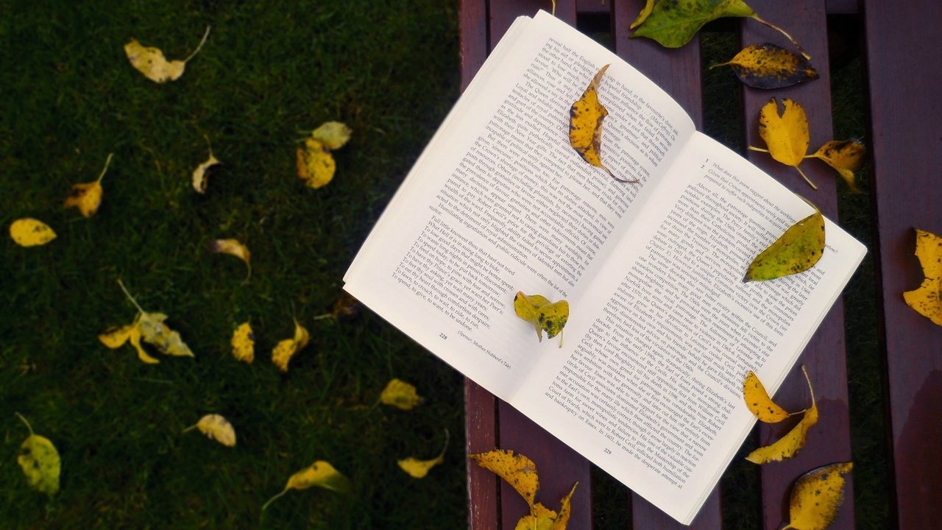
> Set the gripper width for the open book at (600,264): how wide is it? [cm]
About 25.4 cm across.
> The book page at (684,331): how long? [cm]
Around 19.8 cm, longest side.
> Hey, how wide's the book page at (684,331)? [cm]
12.5 cm, roughly.
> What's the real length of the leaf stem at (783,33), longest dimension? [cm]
Roughly 4.4 cm.
